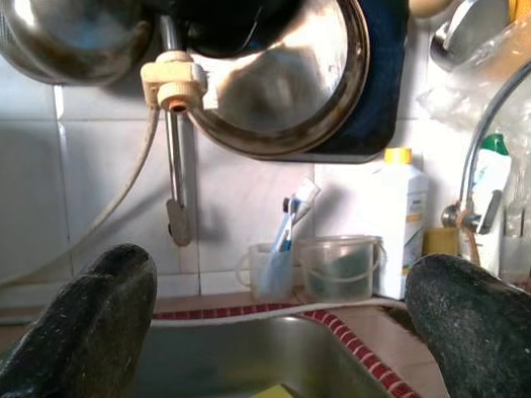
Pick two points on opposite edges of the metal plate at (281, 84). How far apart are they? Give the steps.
Real size ≈ 26.1 cm
Edge pixels: (200, 127), (368, 39)
Apparent size = √((368 − 200)² + (127 − 39)²) = 190 px
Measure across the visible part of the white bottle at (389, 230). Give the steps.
Real size ≈ 21.9 cm
Edge pixels: (383, 294), (398, 148)
Apparent size = √((398 − 383)² + (294 − 148)²) = 147 px
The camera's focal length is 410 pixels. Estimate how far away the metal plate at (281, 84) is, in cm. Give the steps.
Distance = focal length × real size / apparent size = 410 × 26.1 / 190 = 56.3 cm
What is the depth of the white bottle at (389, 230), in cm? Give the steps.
Distance = focal length × real size / apparent size = 410 × 21.9 / 147 = 61.1 cm
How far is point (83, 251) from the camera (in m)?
0.602
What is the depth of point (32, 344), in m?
0.062
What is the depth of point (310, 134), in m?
0.578
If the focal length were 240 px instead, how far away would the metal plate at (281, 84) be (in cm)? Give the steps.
Distance = focal length × real size / apparent size = 240 × 26.1 / 190 = 33.0 cm
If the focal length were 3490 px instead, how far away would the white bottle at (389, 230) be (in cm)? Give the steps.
Distance = focal length × real size / apparent size = 3490 × 21.9 / 147 = 519.9 cm
